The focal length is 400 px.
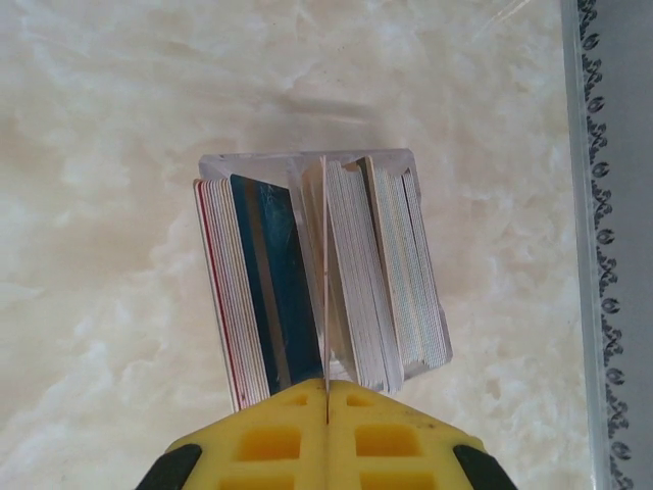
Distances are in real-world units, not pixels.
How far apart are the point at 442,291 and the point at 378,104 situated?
0.393 ft

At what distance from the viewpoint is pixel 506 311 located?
26.0 cm

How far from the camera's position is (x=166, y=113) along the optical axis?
20.0 cm

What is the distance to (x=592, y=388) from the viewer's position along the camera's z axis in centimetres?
27.9

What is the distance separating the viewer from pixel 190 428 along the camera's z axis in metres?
0.191

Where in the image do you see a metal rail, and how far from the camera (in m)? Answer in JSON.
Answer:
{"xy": [602, 204], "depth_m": 0.350}

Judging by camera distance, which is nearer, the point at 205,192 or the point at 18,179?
the point at 205,192

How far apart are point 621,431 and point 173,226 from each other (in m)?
0.382

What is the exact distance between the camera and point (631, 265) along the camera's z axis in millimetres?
328

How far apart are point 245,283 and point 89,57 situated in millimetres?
147

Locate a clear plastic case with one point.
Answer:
(306, 165)

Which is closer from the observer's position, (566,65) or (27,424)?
(27,424)

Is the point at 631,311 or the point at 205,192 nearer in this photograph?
the point at 205,192

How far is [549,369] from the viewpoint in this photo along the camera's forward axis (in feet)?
0.879

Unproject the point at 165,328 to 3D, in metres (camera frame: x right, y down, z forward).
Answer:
(-0.077, 0.038, 0.191)

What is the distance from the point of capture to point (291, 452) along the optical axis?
0.072 metres

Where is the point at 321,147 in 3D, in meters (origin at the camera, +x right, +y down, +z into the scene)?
(-0.003, -0.057, 0.227)

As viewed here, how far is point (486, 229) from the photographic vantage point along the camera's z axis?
261mm

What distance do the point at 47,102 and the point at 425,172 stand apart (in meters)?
0.202
